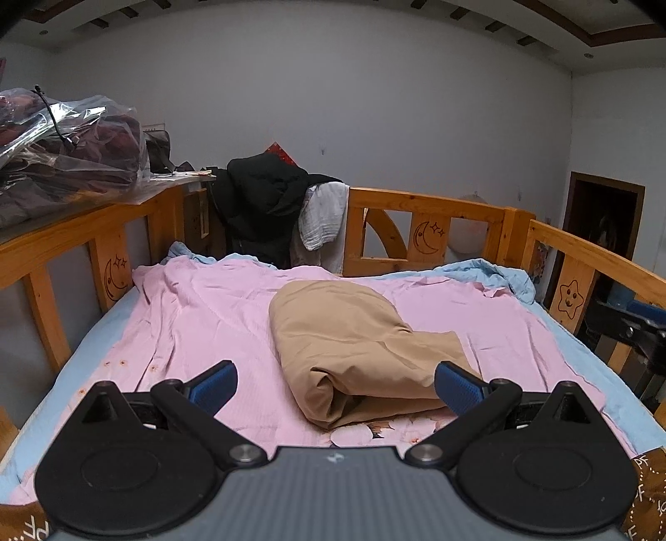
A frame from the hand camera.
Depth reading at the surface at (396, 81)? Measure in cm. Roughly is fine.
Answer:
Somewhere near 204 cm.
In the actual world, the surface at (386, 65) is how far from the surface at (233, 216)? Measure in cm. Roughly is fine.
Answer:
Best guess: 193 cm.
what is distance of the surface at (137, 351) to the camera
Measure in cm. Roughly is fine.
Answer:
Estimated at 42 cm.
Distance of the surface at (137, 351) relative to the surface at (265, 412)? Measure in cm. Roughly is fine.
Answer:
Around 25 cm.
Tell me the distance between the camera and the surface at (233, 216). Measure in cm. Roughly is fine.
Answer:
Roughly 108 cm from the viewpoint.
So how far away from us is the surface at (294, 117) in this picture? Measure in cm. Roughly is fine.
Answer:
It's roughly 212 cm from the lens.
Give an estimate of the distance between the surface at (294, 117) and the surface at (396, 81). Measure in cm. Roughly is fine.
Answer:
~88 cm
